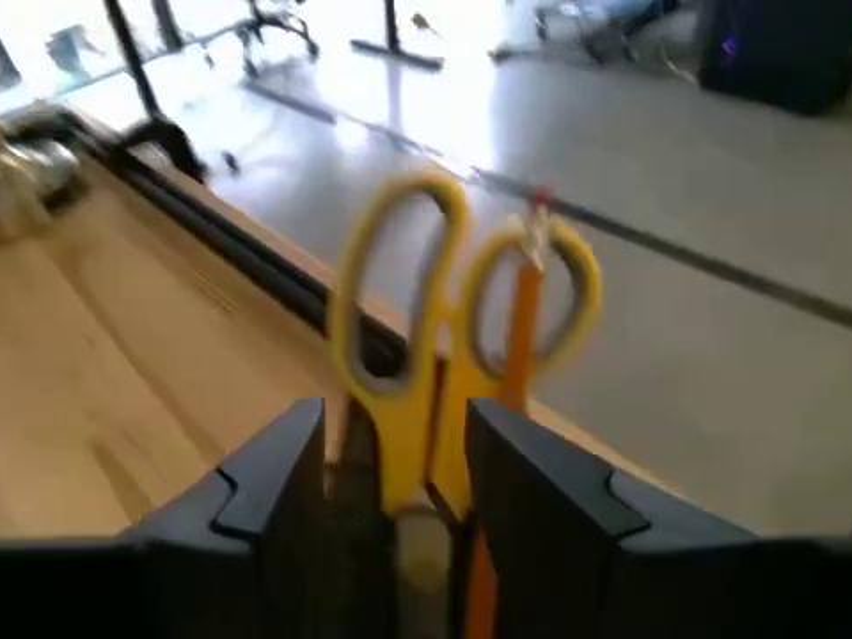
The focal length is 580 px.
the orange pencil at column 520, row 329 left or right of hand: right
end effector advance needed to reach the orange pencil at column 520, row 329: 0.056 m
